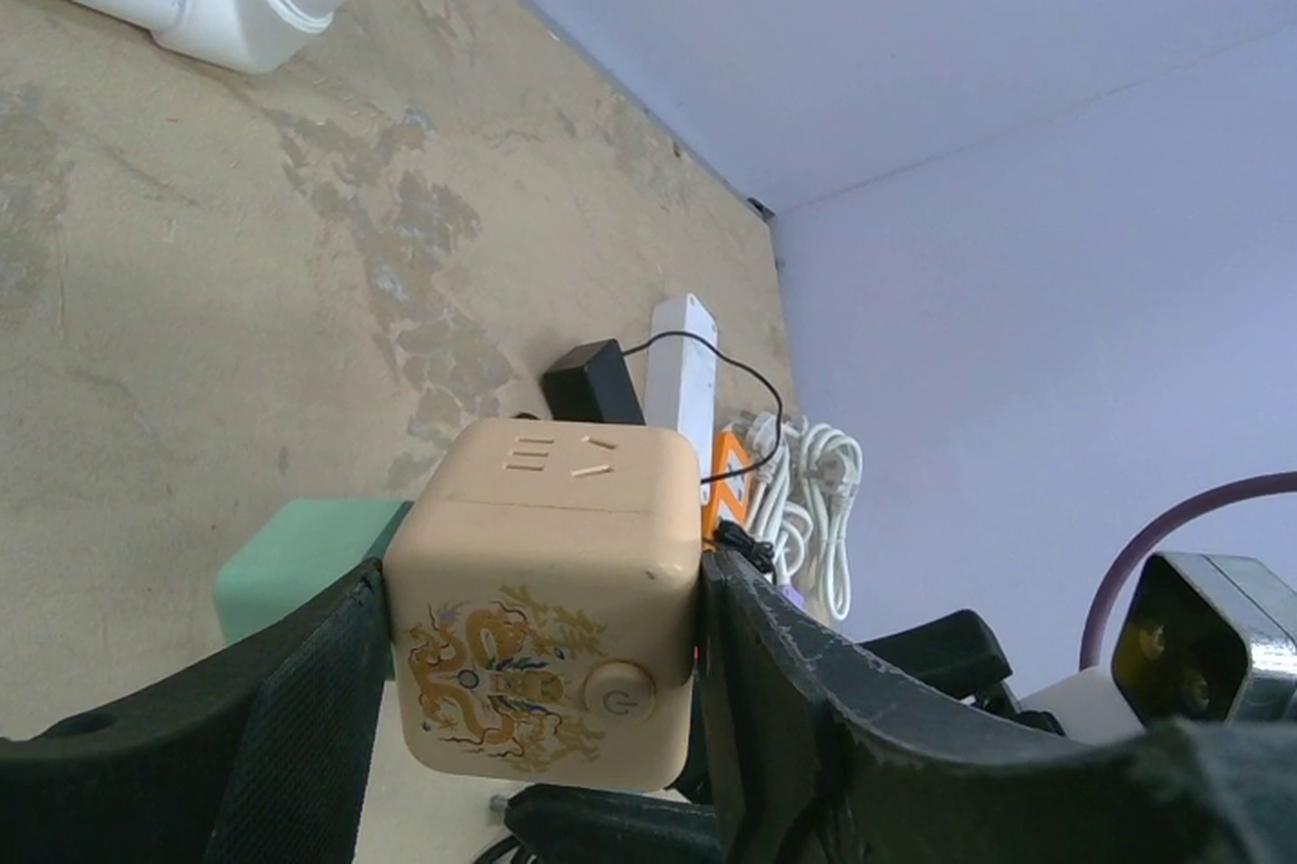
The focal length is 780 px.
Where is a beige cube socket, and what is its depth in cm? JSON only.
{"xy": [540, 560], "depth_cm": 13.0}
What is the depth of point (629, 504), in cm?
14.4
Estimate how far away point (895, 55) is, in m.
0.67
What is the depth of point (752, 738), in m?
0.11
